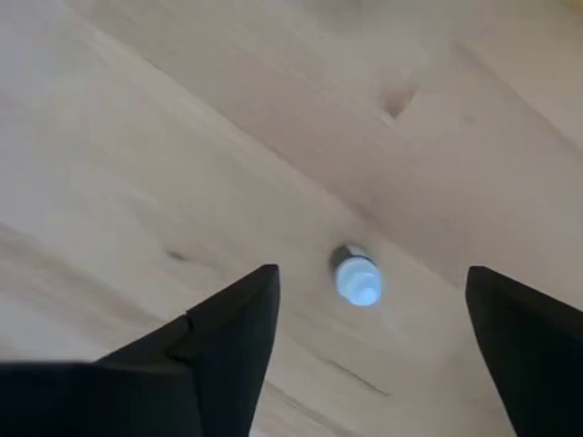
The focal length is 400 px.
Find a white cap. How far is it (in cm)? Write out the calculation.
Pixel: (357, 274)
Opposite edges: (358, 256), (358, 305)
Apparent size = 305 - 256 = 49 px
Actual size ≈ 2.0 cm
Depth = focal length * actual size / apparent size = 400 * 2.0 / 49 = 16.3 cm
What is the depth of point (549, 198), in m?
0.201
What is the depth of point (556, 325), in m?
0.071
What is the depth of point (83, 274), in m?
0.178
